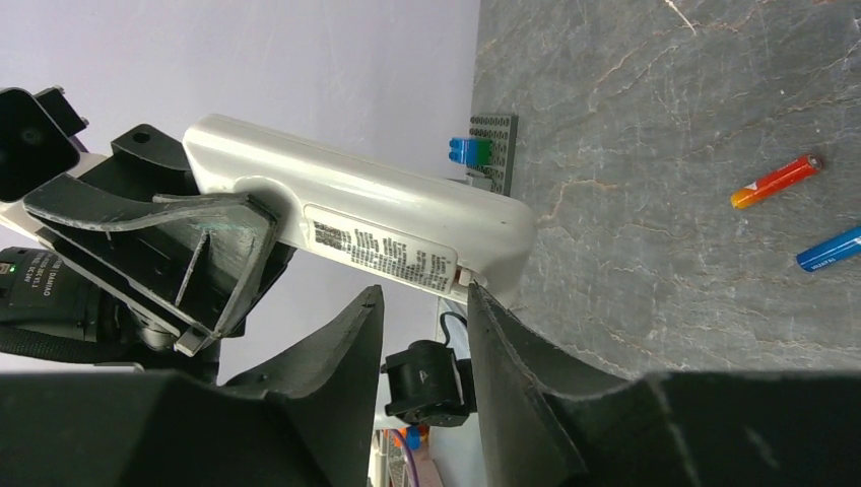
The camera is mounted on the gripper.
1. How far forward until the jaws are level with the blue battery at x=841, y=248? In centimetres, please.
Estimated 4.3 centimeters.
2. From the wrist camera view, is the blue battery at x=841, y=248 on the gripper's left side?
no
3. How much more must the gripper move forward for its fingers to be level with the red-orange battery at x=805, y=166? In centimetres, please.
8.2 centimeters more.
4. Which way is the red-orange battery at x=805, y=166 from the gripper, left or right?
Going by the photo, right.
